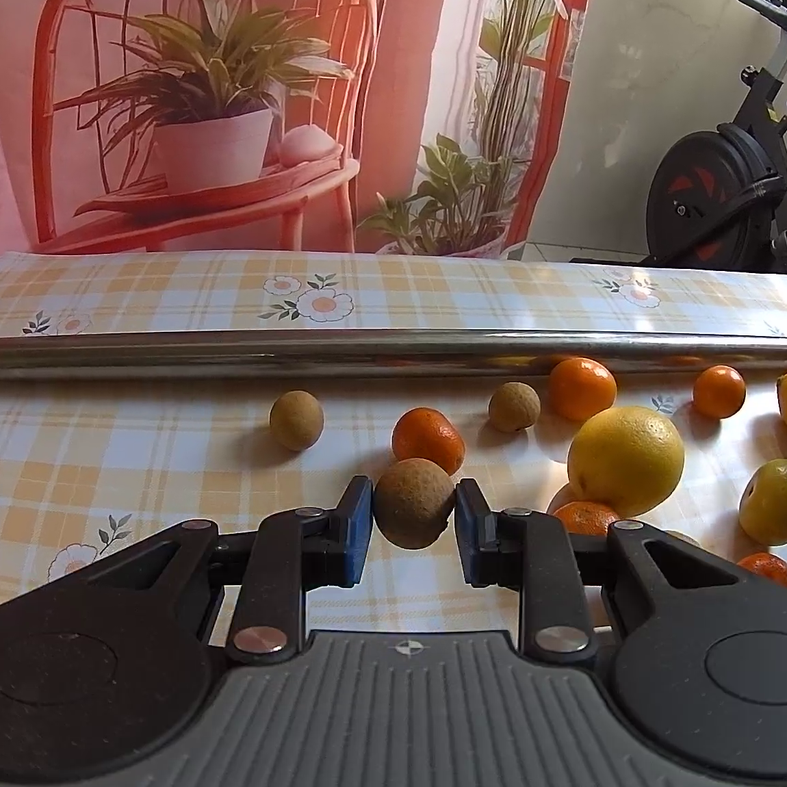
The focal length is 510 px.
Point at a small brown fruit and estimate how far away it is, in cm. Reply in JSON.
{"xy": [296, 419], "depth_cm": 24.2}
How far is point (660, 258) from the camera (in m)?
1.299
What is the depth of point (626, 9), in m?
1.034
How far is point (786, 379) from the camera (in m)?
0.300
